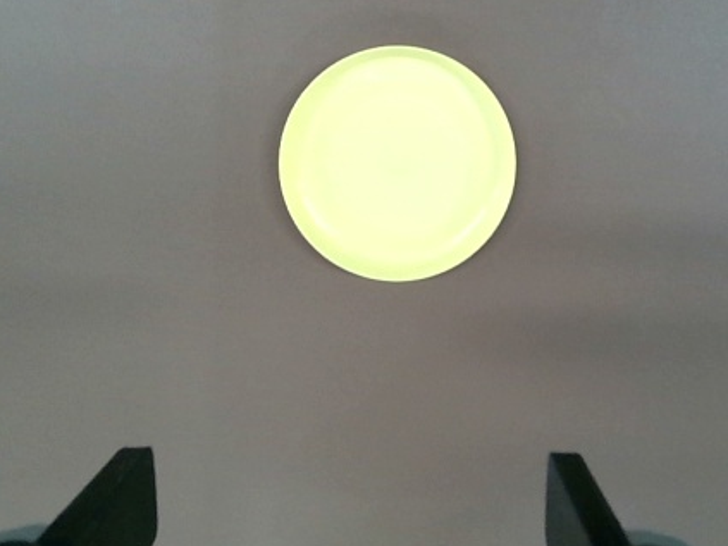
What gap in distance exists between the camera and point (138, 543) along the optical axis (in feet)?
0.49

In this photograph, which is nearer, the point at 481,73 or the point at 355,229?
the point at 481,73

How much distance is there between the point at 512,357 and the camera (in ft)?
1.88

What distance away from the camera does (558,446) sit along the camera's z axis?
0.60 m

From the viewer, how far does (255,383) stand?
0.59 m

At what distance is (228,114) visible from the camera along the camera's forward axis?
524 mm

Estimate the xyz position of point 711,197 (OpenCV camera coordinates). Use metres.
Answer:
(0.288, -0.062, 0.531)

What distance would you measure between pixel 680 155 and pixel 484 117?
16.6 centimetres

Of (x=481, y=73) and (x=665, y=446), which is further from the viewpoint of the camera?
(x=665, y=446)

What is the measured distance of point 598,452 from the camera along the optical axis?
0.60 metres

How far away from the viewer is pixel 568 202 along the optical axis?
0.54 m

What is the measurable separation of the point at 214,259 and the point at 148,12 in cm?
19.9

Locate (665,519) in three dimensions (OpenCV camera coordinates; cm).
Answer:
(27.8, 22.7, 61.2)

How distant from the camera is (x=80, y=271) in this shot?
563 millimetres

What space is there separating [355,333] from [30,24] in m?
0.35

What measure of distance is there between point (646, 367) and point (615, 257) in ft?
0.34

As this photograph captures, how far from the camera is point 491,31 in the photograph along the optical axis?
501mm

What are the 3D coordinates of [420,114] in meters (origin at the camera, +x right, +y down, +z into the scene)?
(0.045, -0.125, 0.517)

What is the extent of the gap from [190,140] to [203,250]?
3.56 inches

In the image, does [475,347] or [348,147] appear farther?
[475,347]

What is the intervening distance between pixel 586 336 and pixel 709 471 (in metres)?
0.18
